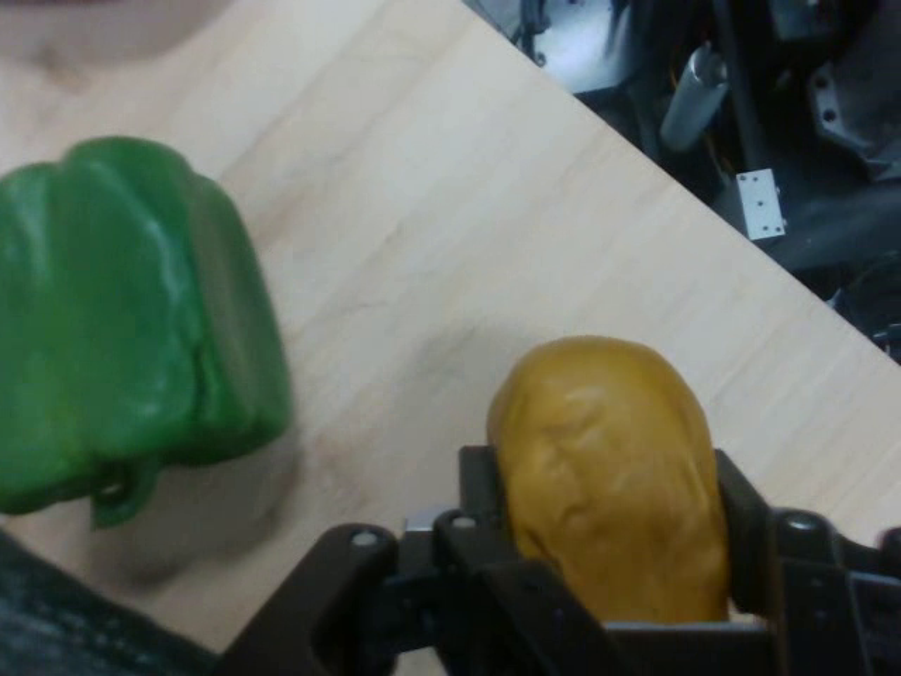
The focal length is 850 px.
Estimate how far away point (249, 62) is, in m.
0.25
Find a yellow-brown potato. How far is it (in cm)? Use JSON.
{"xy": [599, 433], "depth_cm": 15.7}
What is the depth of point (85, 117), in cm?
25.2
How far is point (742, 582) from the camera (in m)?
0.15
